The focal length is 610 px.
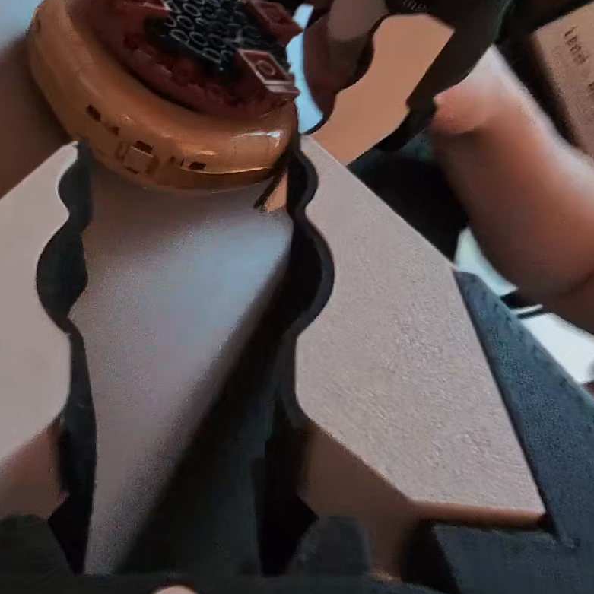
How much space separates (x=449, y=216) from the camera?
430mm

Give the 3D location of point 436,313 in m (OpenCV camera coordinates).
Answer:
(0.019, 0.001, 0.092)

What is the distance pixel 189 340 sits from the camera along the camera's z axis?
230mm

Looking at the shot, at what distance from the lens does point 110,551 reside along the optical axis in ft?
0.603

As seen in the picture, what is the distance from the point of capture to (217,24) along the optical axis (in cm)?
19.4

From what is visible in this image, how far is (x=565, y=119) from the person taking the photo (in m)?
0.791

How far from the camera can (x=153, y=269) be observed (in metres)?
0.224

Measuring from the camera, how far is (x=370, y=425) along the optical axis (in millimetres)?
76

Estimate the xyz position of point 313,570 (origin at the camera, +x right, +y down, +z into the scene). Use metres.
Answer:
(0.001, 0.025, 0.063)

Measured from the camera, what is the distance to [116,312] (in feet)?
0.672

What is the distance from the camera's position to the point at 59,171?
0.362 feet

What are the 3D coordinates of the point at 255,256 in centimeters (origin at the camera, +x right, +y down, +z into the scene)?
(-2.0, -1.9, 27.6)
